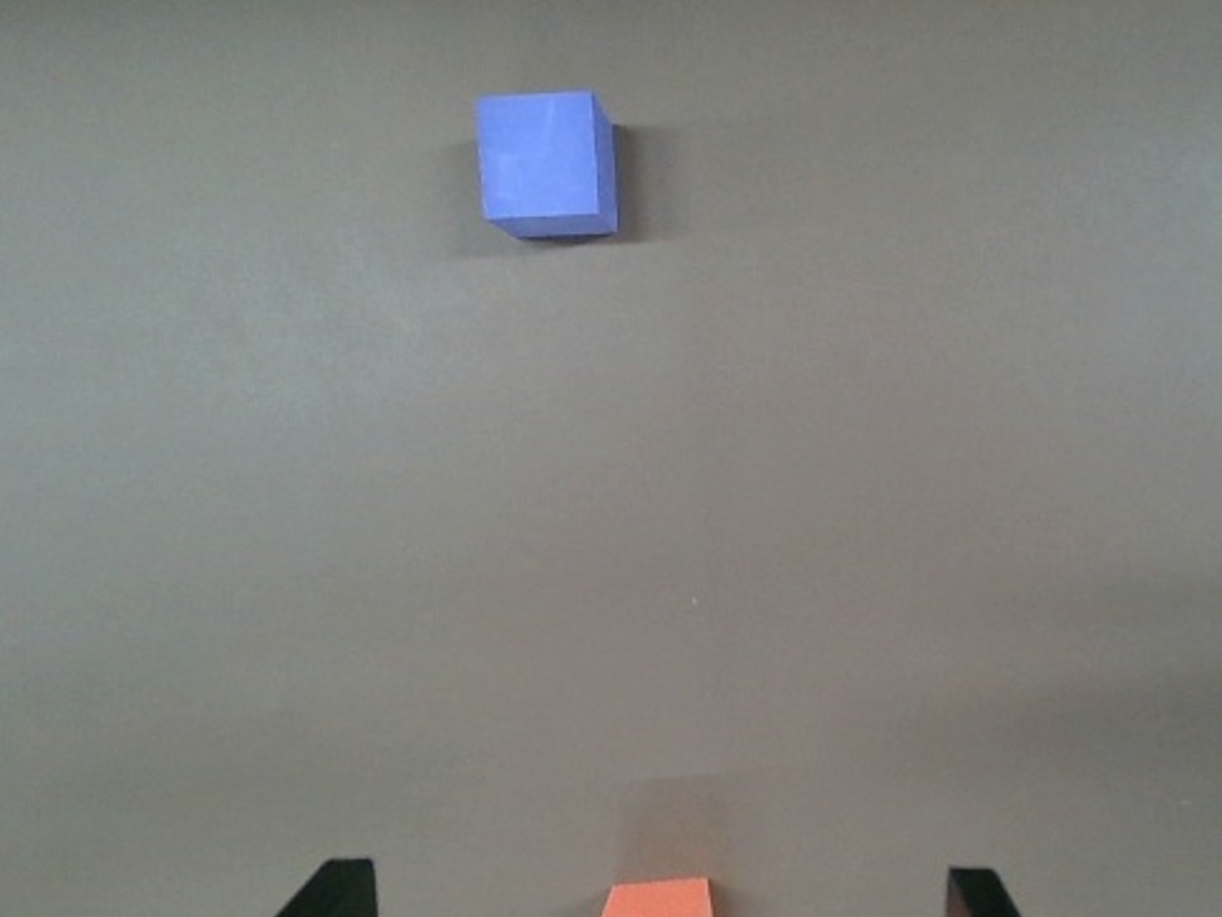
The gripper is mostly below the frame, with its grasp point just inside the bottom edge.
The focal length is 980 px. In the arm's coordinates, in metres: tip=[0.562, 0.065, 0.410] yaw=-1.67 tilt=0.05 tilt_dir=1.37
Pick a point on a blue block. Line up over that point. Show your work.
Blue block: at (545, 147)
Where the gripper would land: (745, 553)
Offset right in the picture ≈ -0.097 m
Offset up in the picture ≈ 0.216 m
Picture right, in the arm's axes = (cos(yaw), sin(yaw)) = (cos(-1.67), sin(-1.67)) = (-0.099, -0.995)
Picture up, in the arm's axes = (-sin(yaw), cos(yaw)) = (0.995, -0.099)
Move = offset right × picture right + offset up × picture up = -0.097 × (-0.099, -0.995) + 0.216 × (0.995, -0.099) = (0.225, 0.075) m
New position = tip + move = (0.562, 0.065) + (0.225, 0.075) = (0.787, 0.140) m
Distance to move = √(0.225² + 0.075²) = 0.237 m
Lined up to begin with (within 0.02 m)? 0.237 ≥ 0.02, so no
